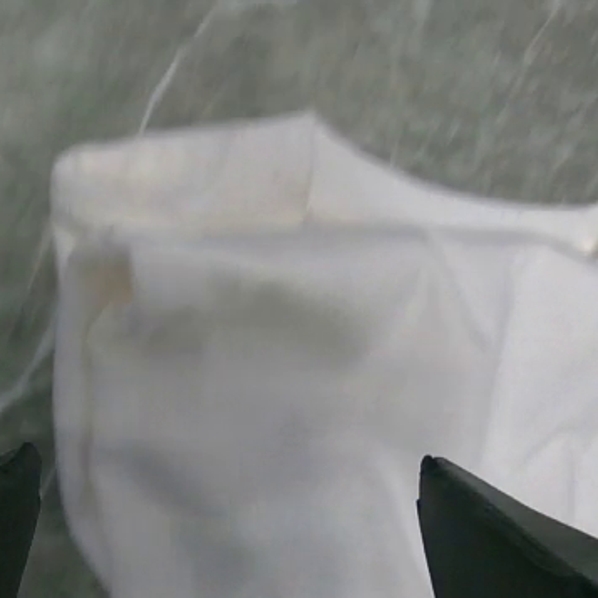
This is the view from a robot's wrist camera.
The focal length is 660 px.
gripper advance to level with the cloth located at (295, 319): 2.6 in
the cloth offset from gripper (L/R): right 0.7 in
